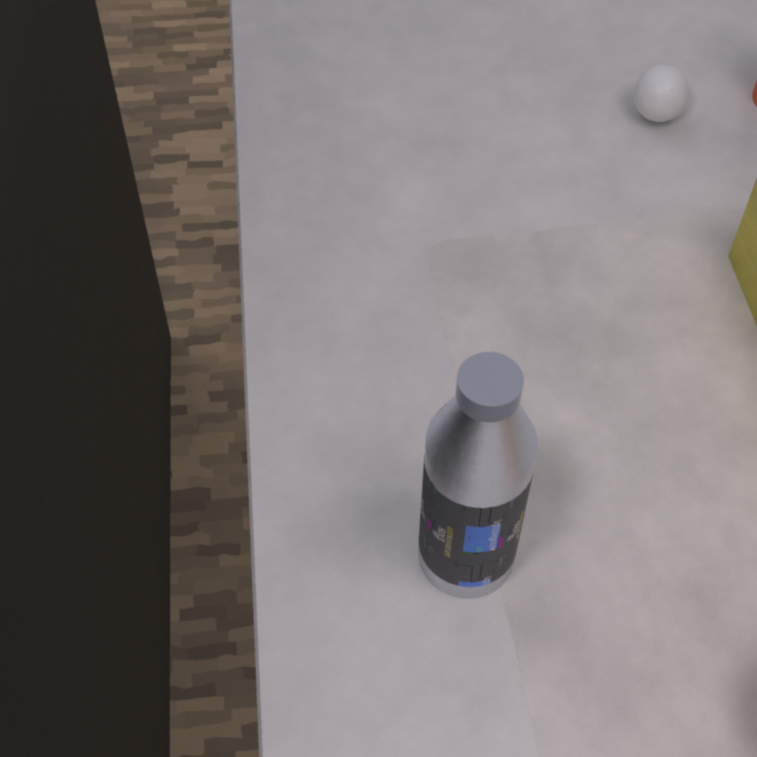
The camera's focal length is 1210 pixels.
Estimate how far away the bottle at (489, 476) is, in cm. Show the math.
Physical span: about 5.2 cm
Edge pixels: (424, 464), (530, 485)
Span in pixels = sqrt((530 - 424)^2 + (485 - 464)^2) = 108 px
Depth = focal length * physical span / span in pixels = 1210 * 5.2 / 108 = 58.3 cm
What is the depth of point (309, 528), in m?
0.69
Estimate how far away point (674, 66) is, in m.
0.92
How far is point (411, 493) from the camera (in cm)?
70.5
